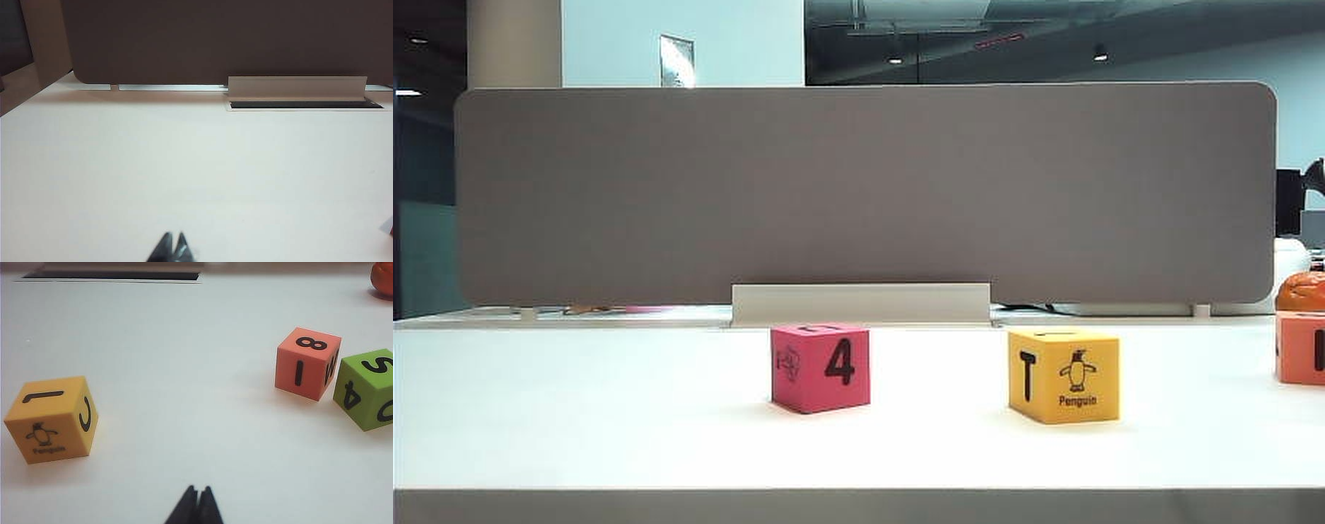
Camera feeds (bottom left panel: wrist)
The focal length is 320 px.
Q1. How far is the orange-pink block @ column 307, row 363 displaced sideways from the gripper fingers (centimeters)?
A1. Right 8.0 cm

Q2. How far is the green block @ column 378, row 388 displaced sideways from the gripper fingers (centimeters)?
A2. Right 12.8 cm

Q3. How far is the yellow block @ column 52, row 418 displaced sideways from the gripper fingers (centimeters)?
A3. Left 13.2 cm

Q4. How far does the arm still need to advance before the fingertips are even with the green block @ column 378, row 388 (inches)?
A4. 6.4 in

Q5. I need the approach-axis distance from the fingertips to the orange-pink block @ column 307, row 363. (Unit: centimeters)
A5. 21.2 cm

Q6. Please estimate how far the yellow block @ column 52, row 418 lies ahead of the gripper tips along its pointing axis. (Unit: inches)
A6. 5.1 in

